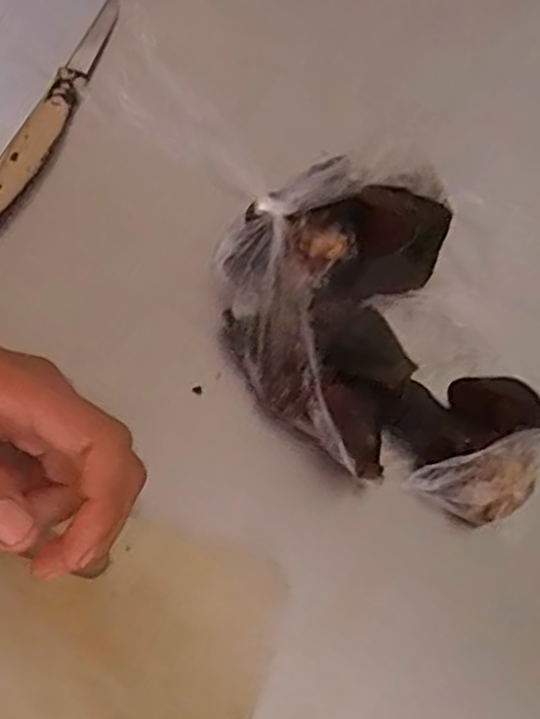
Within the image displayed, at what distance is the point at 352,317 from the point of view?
0.34 m

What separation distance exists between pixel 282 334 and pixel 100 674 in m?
0.17

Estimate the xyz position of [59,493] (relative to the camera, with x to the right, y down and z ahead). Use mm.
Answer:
(-82, 52, 266)

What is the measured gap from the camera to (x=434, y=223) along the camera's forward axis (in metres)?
0.36

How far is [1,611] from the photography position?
27.0cm

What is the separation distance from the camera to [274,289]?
0.33 meters

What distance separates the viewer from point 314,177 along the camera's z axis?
347 millimetres

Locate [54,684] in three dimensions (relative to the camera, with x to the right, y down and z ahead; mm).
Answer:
(-85, 129, 263)

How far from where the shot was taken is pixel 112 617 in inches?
10.85

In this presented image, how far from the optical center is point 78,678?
26.5cm

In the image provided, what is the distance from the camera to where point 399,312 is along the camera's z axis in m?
0.37

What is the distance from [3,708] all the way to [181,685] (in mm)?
71

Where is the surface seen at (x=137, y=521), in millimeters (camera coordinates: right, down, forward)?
(-57, 69, 294)

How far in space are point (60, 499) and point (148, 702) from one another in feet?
0.29

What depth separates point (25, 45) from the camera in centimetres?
130.5
